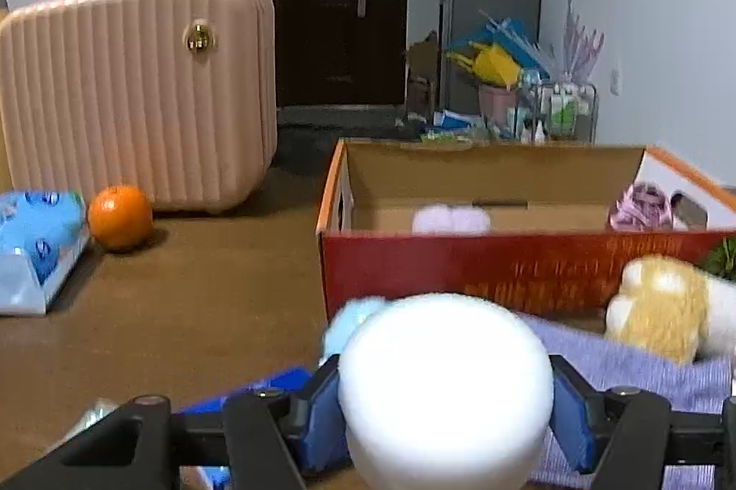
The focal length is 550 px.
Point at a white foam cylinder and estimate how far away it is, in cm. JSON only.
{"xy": [445, 383], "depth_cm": 12.1}
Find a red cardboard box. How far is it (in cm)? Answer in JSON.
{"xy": [551, 255], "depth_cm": 34.7}
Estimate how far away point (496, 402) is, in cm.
11.8
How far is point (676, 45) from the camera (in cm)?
142.8
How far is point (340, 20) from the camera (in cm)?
450.0
